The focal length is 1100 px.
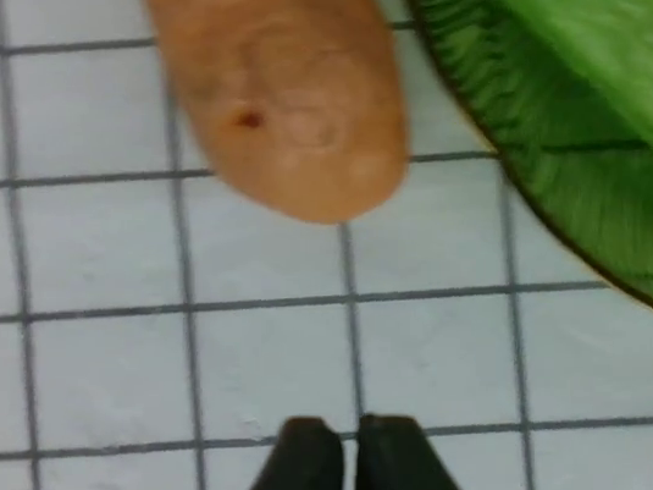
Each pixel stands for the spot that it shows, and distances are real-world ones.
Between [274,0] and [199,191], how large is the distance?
7.9 cm

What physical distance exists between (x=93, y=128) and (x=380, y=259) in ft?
0.304

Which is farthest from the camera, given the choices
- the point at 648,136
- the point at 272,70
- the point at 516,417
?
the point at 516,417

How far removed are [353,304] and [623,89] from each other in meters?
0.097

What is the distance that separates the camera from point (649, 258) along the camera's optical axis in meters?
0.301

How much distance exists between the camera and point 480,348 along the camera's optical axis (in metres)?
0.322

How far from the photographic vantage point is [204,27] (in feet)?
0.869

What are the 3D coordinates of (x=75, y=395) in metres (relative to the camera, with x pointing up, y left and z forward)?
(-0.044, 0.073, 0.322)

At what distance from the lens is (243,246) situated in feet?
1.059

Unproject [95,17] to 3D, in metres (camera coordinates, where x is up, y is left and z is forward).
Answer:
(0.067, 0.068, 0.325)

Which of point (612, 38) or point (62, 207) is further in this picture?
point (62, 207)

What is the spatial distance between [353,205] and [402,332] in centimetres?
5.7

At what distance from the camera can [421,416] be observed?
1.055ft

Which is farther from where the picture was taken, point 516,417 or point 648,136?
point 516,417

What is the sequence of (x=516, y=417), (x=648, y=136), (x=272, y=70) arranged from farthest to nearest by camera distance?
(x=516, y=417)
(x=648, y=136)
(x=272, y=70)

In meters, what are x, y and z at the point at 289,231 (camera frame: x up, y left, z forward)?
(0.004, 0.011, 0.323)

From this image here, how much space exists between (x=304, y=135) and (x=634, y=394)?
13.0 centimetres

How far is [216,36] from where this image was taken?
263 millimetres

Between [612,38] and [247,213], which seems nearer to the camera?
[612,38]

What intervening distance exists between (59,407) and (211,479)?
49mm

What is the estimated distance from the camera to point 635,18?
27.7 cm

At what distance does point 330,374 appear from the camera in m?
0.322

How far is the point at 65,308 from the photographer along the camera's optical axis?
32.2 cm
